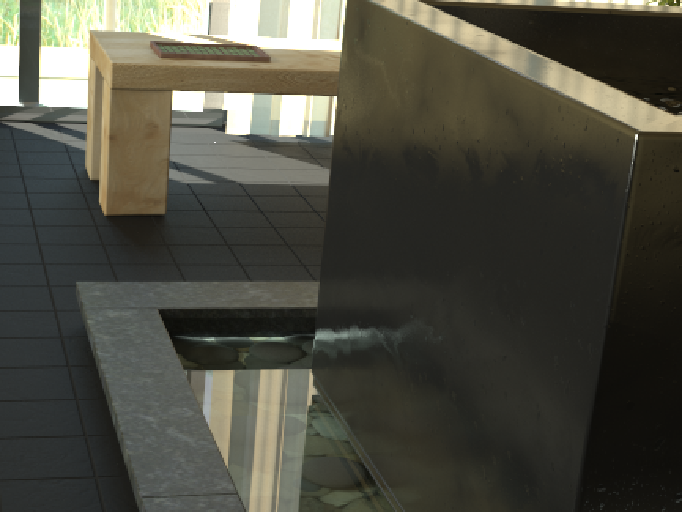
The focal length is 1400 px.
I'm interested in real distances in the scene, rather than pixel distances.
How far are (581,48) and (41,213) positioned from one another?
167 centimetres

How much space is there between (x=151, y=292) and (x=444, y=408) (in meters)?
1.06

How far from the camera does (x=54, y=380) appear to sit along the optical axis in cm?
256

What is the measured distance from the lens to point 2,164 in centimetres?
402

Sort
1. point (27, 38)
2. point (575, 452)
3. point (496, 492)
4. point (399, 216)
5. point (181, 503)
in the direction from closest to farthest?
point (575, 452)
point (496, 492)
point (181, 503)
point (399, 216)
point (27, 38)

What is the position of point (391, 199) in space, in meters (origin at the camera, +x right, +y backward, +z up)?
(0.08, -2.16, 0.09)

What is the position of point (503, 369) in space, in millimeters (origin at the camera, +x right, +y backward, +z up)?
(201, -1740, -141)

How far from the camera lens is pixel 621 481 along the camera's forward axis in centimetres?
155

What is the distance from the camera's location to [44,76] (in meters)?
4.57

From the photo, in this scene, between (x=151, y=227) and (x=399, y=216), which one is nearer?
(x=399, y=216)

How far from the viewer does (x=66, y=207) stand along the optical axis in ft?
12.0

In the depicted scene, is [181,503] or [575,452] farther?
[181,503]

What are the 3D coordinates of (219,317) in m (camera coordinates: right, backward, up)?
(-0.24, -2.80, -0.12)

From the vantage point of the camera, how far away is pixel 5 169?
398 cm

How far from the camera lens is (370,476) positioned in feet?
7.48

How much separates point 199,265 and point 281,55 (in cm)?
79

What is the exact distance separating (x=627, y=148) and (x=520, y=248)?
0.92ft

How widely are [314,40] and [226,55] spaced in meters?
0.54

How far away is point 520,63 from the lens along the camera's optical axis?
1.78 meters

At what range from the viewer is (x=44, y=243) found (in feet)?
11.0

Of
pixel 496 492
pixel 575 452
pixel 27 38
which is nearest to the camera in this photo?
pixel 575 452

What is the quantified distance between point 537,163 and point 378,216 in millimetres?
595
